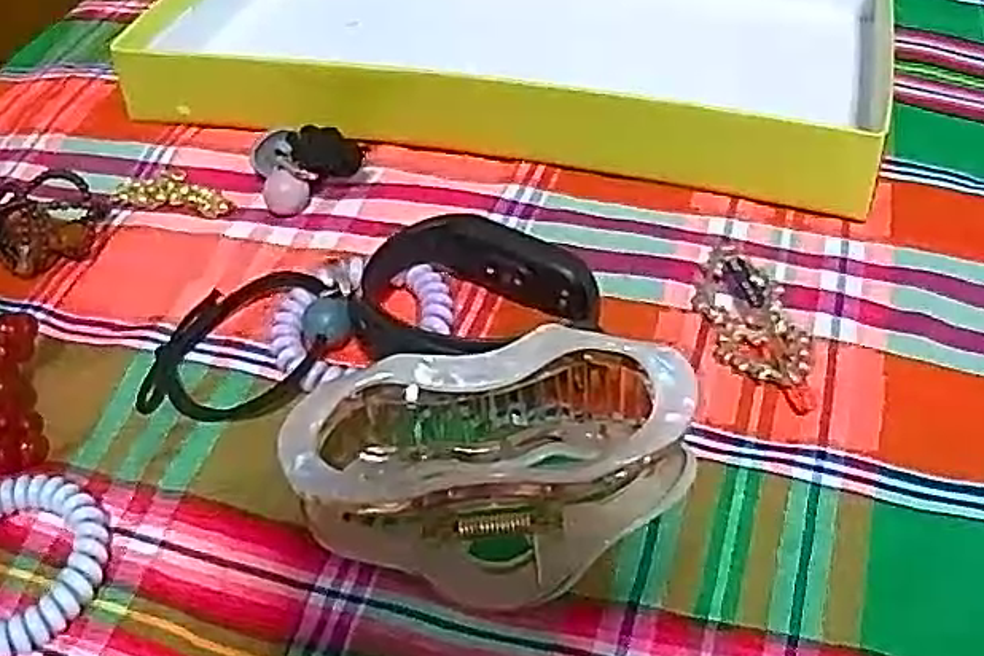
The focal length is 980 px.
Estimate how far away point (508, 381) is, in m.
0.214
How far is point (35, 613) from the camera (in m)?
0.208
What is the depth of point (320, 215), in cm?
30.2
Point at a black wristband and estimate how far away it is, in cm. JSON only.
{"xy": [484, 279], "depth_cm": 27.3}
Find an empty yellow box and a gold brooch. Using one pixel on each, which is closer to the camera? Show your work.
Empty yellow box: at (484, 123), depth ≈ 30.4 cm
Gold brooch: at (755, 319), depth ≈ 26.6 cm
Depths: 26.6 < 30.4
Closer to the camera: gold brooch
